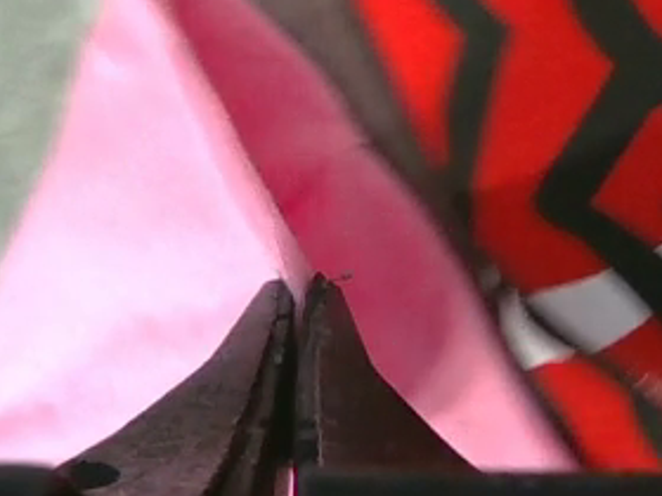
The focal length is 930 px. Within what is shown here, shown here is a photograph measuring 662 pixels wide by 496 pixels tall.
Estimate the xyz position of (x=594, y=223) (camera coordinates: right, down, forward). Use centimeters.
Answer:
(3.5, -0.3, 12.5)

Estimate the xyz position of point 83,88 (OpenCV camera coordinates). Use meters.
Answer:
(-0.059, -0.038, 0.221)

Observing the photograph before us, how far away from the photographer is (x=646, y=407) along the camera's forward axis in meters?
0.138

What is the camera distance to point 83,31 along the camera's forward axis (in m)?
0.220

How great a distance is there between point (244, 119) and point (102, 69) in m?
0.048

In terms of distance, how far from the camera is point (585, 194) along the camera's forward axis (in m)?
0.124

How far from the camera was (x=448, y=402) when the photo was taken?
17.5 centimetres

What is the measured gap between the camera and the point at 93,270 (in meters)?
0.238

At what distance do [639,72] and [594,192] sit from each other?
0.057 feet

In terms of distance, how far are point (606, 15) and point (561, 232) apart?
1.22 inches

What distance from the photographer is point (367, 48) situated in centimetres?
17.4

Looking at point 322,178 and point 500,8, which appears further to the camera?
point 322,178

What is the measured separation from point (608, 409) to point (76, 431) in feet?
0.515

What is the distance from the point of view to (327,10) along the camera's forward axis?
17.7cm

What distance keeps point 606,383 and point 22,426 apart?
0.185 metres

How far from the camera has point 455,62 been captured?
0.126 metres

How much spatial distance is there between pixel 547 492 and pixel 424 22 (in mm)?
100

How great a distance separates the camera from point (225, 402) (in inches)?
3.74

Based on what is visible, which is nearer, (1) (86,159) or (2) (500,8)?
(2) (500,8)

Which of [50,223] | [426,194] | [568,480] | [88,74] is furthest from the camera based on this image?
[50,223]

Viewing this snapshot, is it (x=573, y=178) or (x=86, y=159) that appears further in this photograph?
(x=86, y=159)

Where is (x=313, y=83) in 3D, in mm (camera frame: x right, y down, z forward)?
(-4, -32, 181)

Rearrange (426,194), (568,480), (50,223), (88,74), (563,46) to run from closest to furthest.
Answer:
1. (568,480)
2. (563,46)
3. (426,194)
4. (88,74)
5. (50,223)
